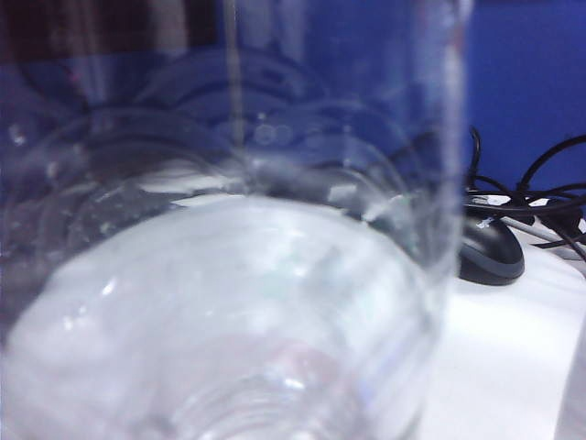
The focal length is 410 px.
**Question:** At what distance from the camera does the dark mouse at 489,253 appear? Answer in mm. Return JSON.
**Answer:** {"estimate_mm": 263}

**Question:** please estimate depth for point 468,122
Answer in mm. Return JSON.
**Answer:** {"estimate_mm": 473}

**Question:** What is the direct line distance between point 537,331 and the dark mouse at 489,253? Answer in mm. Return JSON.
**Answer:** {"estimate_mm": 53}

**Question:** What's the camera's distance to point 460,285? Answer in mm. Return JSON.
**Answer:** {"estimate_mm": 270}

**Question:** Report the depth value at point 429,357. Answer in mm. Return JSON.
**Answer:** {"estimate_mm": 205}

